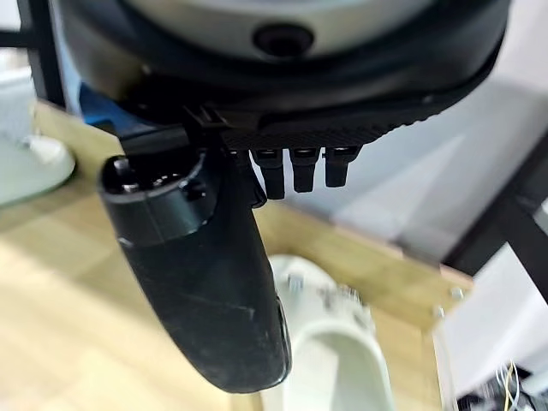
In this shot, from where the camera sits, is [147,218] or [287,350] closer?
[147,218]

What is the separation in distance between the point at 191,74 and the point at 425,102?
45 millimetres

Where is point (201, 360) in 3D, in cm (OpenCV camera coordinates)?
(-2.2, 4.5, 7.8)

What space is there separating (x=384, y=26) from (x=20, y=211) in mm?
462

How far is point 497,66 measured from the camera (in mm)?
208

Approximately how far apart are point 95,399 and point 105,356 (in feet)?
0.110

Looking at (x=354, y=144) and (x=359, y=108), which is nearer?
(x=359, y=108)

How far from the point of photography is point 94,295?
267 millimetres

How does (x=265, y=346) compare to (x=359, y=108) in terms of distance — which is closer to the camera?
(x=359, y=108)

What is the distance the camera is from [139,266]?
0.201ft

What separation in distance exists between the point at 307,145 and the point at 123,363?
246 millimetres

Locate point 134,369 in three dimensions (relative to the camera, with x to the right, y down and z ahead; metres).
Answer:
(-0.116, 0.131, 0.215)

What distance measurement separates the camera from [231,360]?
0.259ft

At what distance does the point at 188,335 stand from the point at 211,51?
0.070m

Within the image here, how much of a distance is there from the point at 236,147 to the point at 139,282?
0.043 m

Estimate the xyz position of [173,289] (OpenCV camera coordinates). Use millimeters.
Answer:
(-25, 19, 65)

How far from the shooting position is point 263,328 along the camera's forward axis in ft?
0.251

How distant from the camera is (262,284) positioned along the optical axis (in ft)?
0.246

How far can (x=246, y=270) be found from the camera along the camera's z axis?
70 millimetres

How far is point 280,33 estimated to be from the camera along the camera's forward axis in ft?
0.137

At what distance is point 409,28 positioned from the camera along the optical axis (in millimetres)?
41
